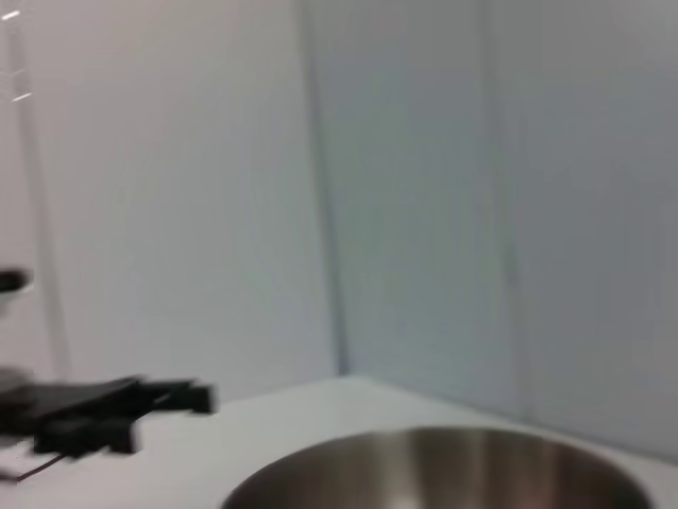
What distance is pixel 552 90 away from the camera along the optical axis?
632 mm

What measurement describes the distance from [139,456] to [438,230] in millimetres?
437

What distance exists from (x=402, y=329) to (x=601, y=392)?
1.026 ft

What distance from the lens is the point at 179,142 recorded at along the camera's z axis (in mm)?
892

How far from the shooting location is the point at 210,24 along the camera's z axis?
3.005ft

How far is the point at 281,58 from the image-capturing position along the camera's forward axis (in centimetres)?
97.7

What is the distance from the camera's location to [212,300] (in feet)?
3.015

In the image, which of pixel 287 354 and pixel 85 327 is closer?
pixel 85 327

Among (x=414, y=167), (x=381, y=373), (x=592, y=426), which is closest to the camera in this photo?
(x=592, y=426)

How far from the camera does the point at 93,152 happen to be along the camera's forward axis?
32.73 inches

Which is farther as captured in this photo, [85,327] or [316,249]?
[316,249]

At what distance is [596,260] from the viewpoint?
61.6 cm

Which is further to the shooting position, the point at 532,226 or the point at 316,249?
the point at 316,249

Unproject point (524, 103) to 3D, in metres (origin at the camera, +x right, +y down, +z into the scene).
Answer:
(0.183, -0.157, 0.662)

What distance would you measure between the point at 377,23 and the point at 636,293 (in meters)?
0.482

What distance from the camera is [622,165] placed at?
1.907 feet

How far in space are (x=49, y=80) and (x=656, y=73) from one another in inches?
26.85

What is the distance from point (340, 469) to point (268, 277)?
22.50 inches

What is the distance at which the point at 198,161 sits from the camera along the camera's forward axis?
907mm

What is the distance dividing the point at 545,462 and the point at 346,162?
0.630 meters

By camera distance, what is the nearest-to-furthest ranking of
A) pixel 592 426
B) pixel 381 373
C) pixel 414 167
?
pixel 592 426, pixel 414 167, pixel 381 373

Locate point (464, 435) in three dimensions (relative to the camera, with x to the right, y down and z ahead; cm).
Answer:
(7.8, 11.8, 42.4)

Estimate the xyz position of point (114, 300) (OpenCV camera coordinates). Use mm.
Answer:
(-303, 59, 846)
